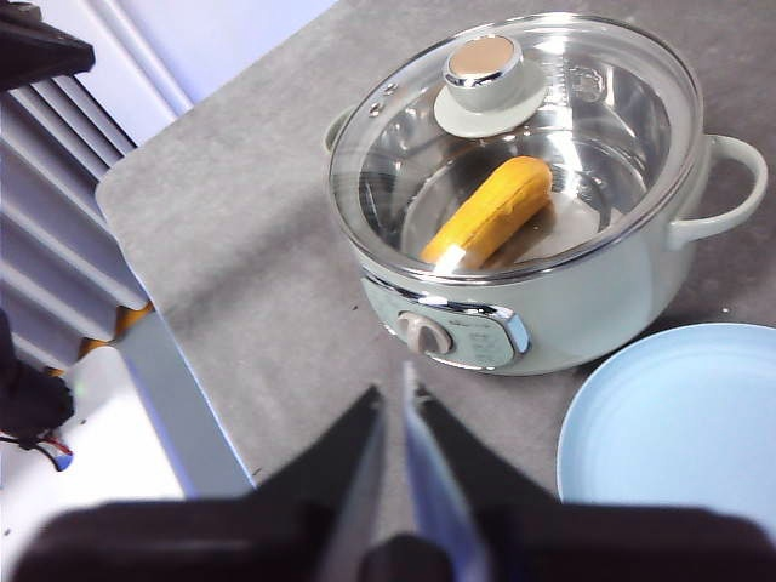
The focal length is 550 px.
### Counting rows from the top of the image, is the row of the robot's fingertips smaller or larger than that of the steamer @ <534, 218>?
Larger

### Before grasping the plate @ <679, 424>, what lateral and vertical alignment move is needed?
7.1 inches right, then 5.3 inches down

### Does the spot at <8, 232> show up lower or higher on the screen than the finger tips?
Higher

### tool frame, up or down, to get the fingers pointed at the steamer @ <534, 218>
Down

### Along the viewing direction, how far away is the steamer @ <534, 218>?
16.4 inches

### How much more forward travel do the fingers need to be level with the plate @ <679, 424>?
7.0 inches

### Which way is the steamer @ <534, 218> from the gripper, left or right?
Right

